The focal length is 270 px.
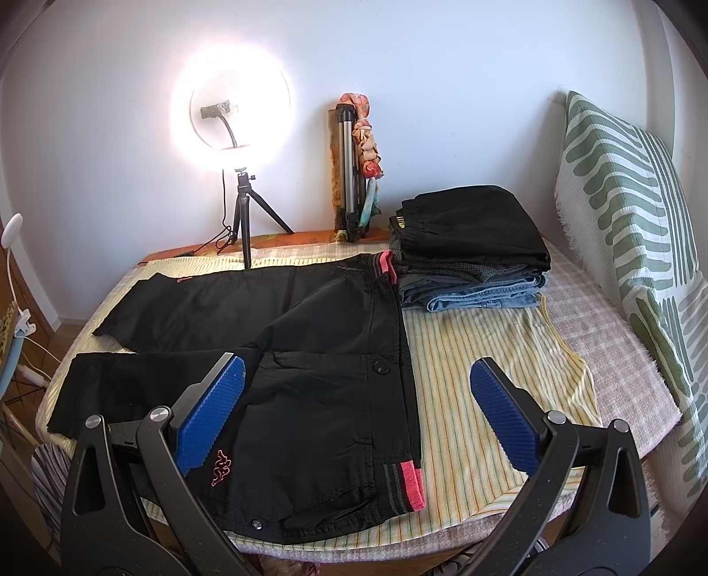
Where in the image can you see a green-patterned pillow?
(629,231)

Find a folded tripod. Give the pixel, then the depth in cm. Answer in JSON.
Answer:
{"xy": [354, 169], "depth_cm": 55.8}

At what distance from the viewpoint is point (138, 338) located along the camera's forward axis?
0.382 meters

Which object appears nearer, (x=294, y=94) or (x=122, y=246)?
(x=294, y=94)

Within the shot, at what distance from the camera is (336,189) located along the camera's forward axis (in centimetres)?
62.4

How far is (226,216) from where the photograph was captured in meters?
0.683

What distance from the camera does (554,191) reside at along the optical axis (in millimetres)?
624

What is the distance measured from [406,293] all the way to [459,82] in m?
0.520

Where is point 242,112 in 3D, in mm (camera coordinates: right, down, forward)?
(-246, -374, 484)

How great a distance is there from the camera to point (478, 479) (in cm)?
20.4

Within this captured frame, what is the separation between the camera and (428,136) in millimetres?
569

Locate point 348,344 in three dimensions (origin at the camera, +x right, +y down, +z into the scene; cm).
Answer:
(-0.7, 8.6, 36.9)

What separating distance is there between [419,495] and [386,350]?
0.639 feet

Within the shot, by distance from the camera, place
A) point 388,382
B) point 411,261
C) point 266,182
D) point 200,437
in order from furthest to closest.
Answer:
point 266,182 > point 411,261 > point 388,382 > point 200,437

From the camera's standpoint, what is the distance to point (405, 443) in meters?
0.250

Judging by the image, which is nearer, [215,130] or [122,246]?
[215,130]

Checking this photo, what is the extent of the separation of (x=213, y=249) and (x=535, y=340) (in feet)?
2.407

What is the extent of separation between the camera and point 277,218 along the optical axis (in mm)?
656

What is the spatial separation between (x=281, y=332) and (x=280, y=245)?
1.033 ft
